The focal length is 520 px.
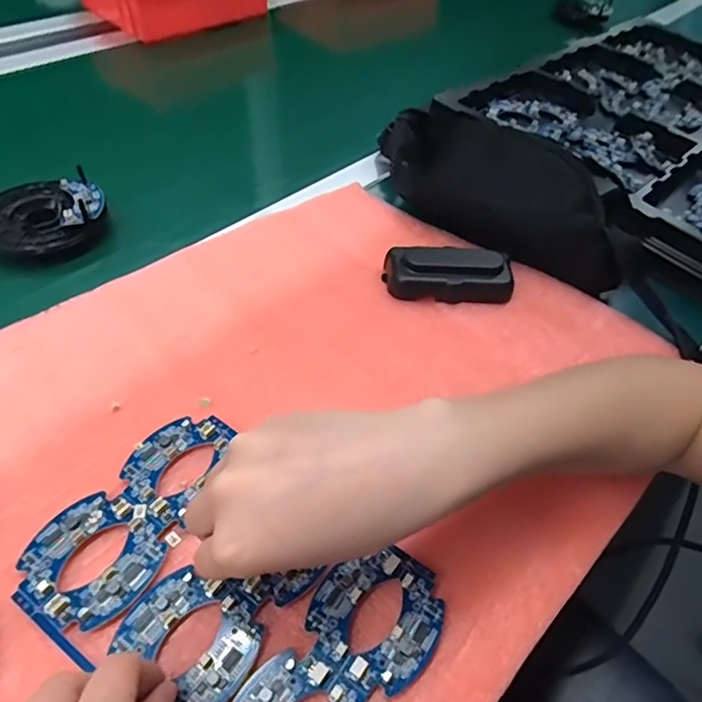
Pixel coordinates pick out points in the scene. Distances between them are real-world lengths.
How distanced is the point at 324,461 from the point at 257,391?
16.5 cm

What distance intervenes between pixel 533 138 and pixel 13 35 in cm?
77.0

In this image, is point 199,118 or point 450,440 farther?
point 199,118

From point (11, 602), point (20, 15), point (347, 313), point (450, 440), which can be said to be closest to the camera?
point (450, 440)

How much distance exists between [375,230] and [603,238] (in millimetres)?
202

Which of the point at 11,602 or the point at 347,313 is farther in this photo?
the point at 347,313

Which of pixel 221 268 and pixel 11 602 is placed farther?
pixel 221 268

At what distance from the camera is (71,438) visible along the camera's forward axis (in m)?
0.33

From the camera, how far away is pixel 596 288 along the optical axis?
44.7 centimetres

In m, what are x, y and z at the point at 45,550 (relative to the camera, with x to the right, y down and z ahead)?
(-0.165, 0.108, 0.282)

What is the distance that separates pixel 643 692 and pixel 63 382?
54.4 centimetres

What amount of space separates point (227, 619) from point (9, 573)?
0.12 metres

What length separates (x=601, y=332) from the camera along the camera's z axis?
1.400 ft

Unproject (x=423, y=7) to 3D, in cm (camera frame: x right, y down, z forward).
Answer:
(15.7, -73.8, 113.8)

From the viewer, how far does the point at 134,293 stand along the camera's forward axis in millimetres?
417

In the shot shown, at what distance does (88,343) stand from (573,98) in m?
0.65

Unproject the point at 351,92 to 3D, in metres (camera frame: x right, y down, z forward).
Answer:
(0.003, -0.580, 1.187)

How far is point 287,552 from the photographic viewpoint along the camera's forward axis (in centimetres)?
20.1

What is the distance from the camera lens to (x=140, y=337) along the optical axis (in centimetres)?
38.8

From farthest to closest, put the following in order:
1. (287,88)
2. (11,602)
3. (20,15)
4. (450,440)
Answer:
(20,15)
(287,88)
(11,602)
(450,440)

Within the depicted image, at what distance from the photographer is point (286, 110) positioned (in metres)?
1.06

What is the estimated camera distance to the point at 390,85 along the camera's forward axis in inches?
49.16

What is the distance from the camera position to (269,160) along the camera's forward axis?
1131 mm
